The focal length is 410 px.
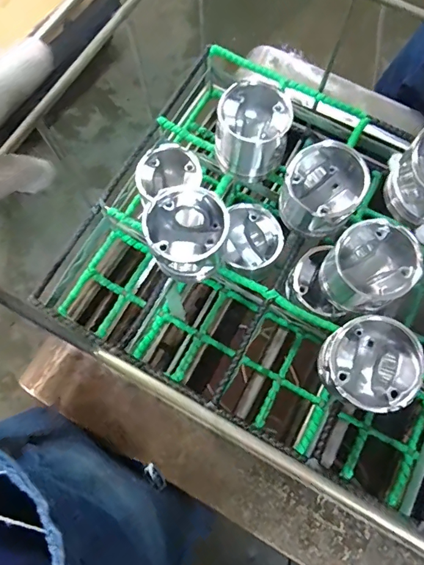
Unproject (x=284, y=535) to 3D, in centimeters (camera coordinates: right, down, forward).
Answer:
(8.8, 30.6, 50.2)

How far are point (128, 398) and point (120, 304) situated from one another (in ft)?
0.47

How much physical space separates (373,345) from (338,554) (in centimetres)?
25.9

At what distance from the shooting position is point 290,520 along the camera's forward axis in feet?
1.66

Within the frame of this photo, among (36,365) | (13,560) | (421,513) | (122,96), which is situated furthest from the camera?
(122,96)

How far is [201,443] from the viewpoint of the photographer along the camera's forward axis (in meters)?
0.53

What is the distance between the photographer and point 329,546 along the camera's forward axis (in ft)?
1.64

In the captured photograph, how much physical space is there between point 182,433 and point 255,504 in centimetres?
12.3

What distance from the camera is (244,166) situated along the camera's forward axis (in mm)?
550

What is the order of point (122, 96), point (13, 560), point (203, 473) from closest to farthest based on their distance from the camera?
1. point (13, 560)
2. point (203, 473)
3. point (122, 96)

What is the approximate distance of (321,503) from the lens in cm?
50.9

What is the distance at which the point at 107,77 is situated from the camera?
60.58 inches

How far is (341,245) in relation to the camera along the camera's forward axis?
46.3 centimetres

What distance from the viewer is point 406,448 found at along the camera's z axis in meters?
0.56

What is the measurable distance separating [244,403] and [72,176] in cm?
120.9

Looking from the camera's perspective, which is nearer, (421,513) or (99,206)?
(421,513)

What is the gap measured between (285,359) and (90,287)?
0.31 meters

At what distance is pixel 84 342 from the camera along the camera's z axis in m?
0.33

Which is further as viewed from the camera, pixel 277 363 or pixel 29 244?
pixel 29 244

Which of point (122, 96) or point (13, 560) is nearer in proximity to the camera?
point (13, 560)

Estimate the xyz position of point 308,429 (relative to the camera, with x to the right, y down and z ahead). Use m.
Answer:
(0.132, 0.201, 0.565)

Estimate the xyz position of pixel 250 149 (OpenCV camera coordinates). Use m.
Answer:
(0.049, -0.169, 0.521)

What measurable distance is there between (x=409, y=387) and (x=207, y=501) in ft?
0.94
